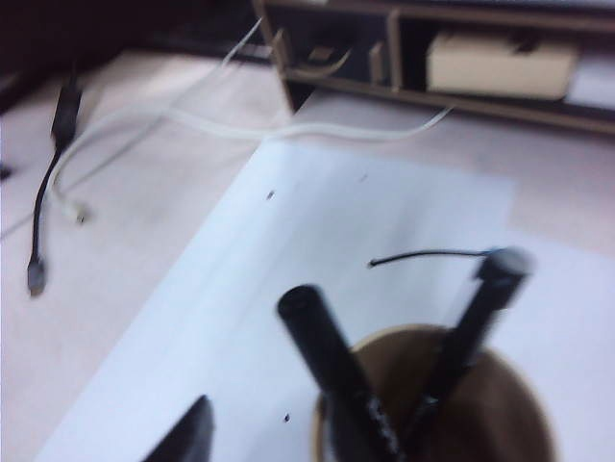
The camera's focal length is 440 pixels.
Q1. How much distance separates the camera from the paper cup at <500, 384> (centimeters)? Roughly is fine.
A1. 15

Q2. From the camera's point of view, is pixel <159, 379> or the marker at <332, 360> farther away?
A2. pixel <159, 379>

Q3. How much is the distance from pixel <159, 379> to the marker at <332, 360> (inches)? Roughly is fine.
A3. 7

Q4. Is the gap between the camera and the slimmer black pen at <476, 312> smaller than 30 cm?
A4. Yes.

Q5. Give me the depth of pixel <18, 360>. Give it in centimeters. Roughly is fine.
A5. 30

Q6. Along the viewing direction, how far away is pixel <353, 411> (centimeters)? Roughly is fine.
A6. 14

